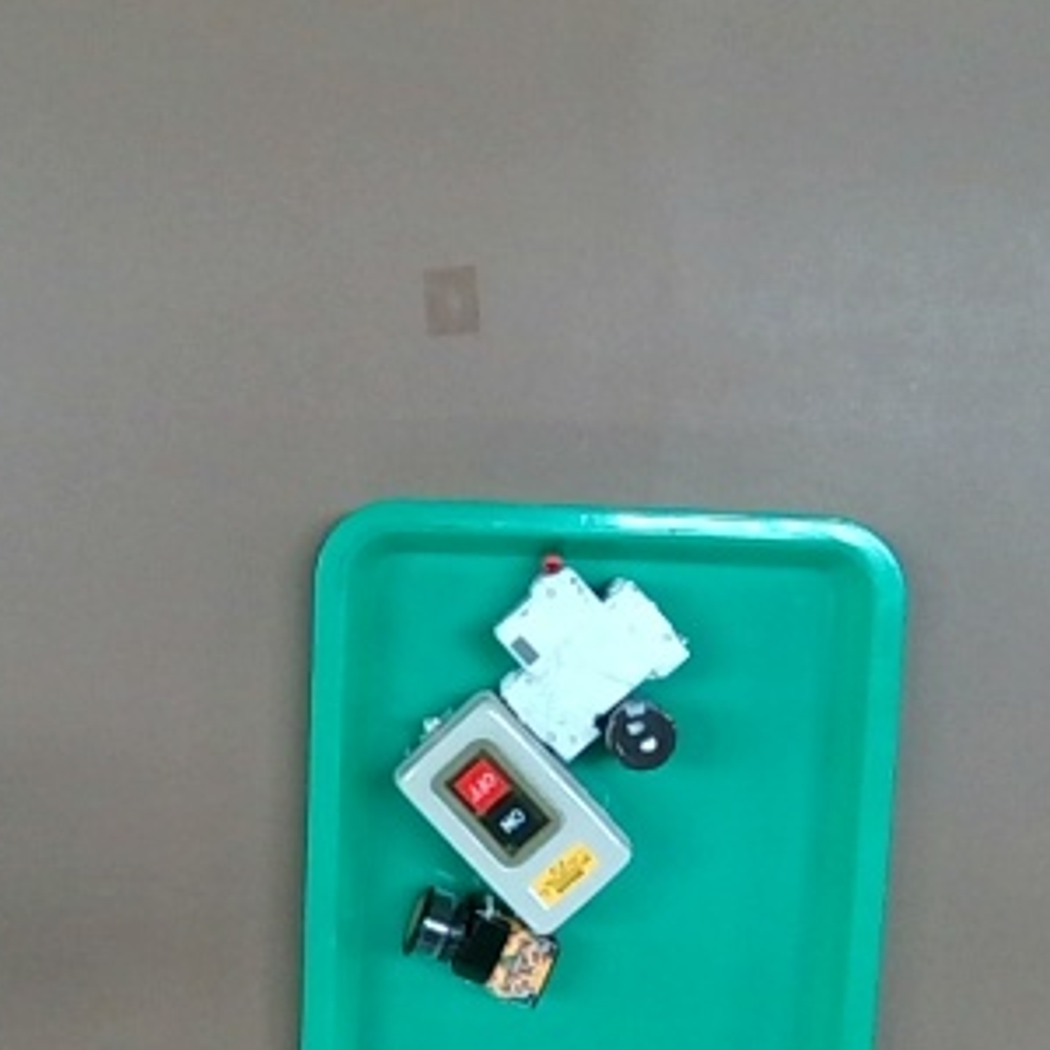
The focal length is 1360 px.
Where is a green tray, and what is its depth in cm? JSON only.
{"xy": [712, 1002], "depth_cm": 64.6}
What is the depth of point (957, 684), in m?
0.633
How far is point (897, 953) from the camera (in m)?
0.647
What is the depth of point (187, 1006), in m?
0.652
